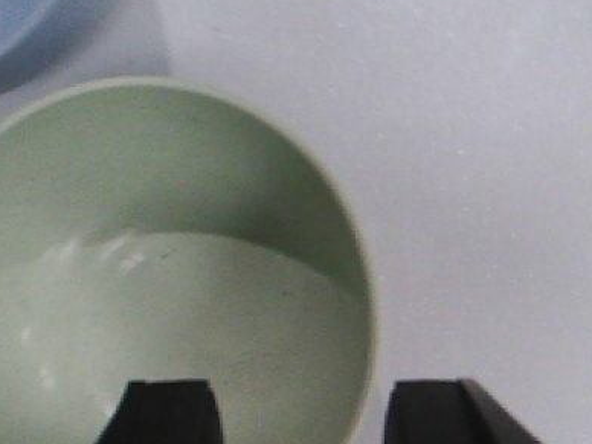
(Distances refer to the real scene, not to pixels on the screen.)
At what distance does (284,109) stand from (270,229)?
0.154ft

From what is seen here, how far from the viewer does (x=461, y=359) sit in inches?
9.64

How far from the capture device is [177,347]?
0.25 meters

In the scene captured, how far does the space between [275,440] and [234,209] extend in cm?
7.3

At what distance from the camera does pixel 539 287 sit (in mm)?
245

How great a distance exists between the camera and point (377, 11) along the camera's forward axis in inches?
10.47

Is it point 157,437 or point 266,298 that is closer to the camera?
point 157,437

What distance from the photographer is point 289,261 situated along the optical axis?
0.820 ft

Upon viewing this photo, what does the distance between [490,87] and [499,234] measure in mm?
50

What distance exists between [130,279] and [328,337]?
0.07 m

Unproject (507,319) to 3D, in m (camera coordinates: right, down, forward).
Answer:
(0.069, 0.032, 0.245)

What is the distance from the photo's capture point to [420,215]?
25.3 cm

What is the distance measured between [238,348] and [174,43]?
0.11 meters

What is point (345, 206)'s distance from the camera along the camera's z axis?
7.80 inches

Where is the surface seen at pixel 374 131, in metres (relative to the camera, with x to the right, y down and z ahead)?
(0.027, -0.031, 0.260)

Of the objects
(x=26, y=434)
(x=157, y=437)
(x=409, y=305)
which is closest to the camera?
(x=157, y=437)

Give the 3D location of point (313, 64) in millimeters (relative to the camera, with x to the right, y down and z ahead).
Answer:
(6, -55, 266)

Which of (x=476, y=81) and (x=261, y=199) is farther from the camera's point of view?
(x=476, y=81)

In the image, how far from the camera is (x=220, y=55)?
27.1 centimetres

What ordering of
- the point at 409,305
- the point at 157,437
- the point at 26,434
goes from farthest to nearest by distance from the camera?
the point at 409,305 > the point at 26,434 > the point at 157,437

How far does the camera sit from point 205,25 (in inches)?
10.74

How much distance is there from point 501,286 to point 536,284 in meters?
0.01

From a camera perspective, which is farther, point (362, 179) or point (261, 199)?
point (362, 179)
